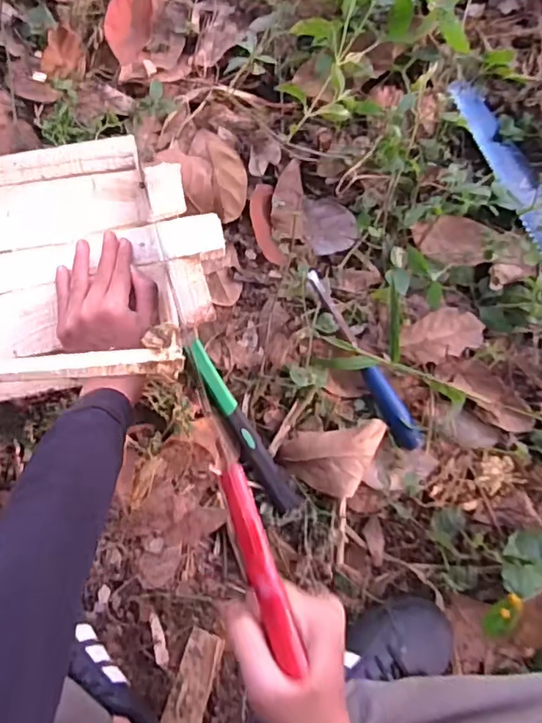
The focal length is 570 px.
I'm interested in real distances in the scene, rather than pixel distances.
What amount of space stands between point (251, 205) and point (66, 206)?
0.225 m

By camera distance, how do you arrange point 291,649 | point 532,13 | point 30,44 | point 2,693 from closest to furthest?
point 2,693, point 291,649, point 30,44, point 532,13

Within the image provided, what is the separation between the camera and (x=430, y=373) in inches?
27.69

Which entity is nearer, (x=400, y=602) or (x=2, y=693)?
(x=2, y=693)

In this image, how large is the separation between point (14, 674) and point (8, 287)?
0.385 m

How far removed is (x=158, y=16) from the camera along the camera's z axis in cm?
65.2

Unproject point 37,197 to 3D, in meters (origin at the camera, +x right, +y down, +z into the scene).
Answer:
(-0.248, -0.174, 0.555)

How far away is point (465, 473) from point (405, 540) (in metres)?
0.101

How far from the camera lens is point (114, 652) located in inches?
25.95

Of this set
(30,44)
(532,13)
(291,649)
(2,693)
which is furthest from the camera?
(532,13)

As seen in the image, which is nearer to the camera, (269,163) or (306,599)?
(306,599)

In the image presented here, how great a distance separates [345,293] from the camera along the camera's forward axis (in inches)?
27.25

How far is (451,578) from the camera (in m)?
0.684

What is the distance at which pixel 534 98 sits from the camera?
71.9 cm

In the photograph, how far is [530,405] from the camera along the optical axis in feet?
2.387

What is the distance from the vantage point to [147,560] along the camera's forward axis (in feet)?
2.176

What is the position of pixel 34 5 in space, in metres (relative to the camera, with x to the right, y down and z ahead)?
(-0.299, -0.451, 0.633)

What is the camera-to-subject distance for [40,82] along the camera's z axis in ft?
2.047

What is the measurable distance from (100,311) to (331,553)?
0.377 metres

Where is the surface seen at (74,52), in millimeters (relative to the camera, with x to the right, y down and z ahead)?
(-239, -377, 624)

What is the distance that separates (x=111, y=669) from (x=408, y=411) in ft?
1.382

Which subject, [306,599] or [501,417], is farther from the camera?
[501,417]

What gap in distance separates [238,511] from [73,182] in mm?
371
